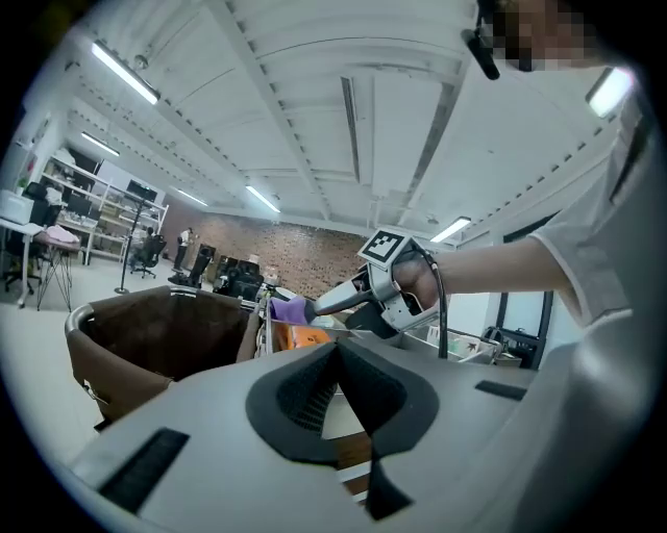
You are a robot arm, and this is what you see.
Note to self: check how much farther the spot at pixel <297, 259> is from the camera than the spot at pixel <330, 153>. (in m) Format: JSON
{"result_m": 2.05}
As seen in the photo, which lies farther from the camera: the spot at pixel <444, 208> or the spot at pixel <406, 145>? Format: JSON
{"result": "spot at pixel <444, 208>"}
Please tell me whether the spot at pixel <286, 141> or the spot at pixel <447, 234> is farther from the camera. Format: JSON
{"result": "spot at pixel <447, 234>"}
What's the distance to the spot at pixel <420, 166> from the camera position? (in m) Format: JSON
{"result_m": 1.78}
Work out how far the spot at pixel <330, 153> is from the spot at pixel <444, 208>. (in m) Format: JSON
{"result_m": 2.24}
